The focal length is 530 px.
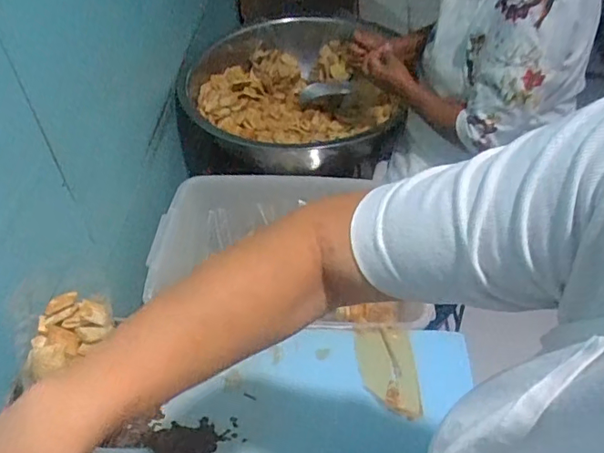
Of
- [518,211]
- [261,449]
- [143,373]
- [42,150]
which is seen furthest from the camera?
[42,150]

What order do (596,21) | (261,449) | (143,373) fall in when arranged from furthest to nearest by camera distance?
(596,21) > (261,449) > (143,373)

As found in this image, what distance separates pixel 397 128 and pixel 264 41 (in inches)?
21.77

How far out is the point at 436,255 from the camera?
29.8cm

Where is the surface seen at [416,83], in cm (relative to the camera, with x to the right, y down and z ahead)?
(22.7, -28.5, 109.2)

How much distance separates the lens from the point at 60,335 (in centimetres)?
57.1

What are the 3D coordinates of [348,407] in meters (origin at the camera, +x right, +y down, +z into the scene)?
(0.058, 0.230, 0.668)

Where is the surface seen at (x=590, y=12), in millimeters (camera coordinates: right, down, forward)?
(455, -338, 887)

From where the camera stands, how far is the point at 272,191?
988 millimetres

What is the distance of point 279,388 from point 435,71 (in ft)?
2.27

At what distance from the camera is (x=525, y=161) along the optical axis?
26.9 centimetres

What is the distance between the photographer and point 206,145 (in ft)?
4.22

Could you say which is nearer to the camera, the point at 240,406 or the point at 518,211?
the point at 518,211

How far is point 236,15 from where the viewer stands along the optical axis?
1.50 metres

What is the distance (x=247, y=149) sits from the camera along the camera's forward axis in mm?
1266

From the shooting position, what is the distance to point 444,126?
44.28 inches

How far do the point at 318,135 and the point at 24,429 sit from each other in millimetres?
1235

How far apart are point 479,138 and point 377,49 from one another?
0.33 m

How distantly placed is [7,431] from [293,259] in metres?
0.19

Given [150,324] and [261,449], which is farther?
[261,449]

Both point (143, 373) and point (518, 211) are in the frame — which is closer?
point (518, 211)

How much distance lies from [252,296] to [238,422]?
377mm

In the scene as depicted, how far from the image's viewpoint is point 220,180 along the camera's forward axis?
38.30 inches
